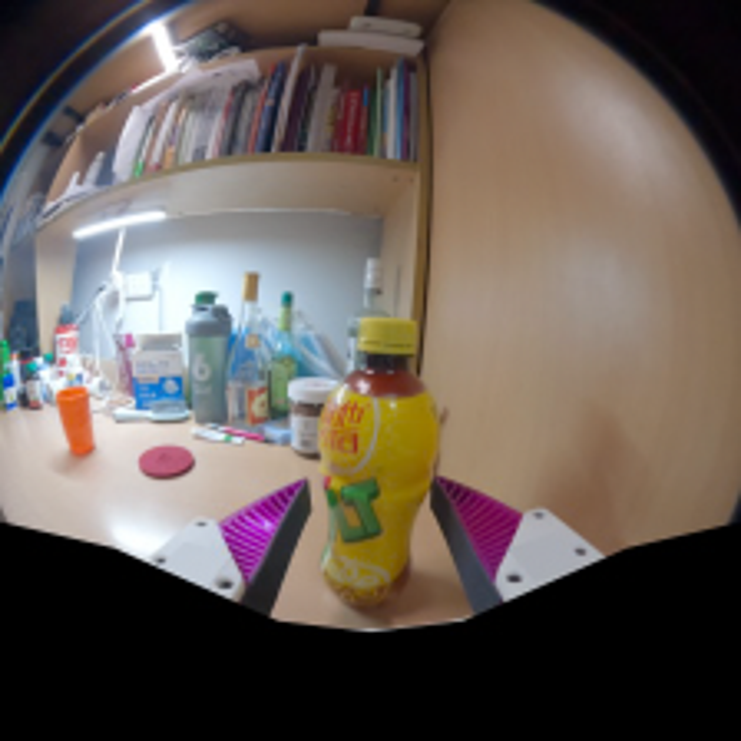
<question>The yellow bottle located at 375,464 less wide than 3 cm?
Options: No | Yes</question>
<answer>No</answer>
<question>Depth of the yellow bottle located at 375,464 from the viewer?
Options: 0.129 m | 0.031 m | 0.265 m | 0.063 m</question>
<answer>0.129 m</answer>
